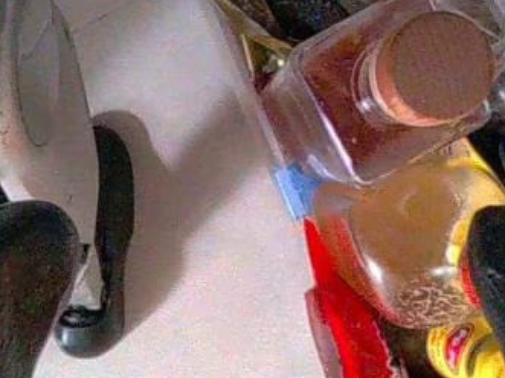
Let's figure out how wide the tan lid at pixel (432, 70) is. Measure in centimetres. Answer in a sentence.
The width across the tan lid at pixel (432, 70) works out to 3.7 centimetres.
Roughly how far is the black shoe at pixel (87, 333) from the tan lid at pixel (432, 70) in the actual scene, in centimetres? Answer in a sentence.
In the real scene, the black shoe at pixel (87, 333) and the tan lid at pixel (432, 70) are separated by 48.0 centimetres, point to point.
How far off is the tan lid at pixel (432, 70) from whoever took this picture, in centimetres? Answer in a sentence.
In camera coordinates, the tan lid at pixel (432, 70) has a depth of 18.9 centimetres.
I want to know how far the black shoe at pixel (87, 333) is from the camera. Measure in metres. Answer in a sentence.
The depth of the black shoe at pixel (87, 333) is 0.580 metres.
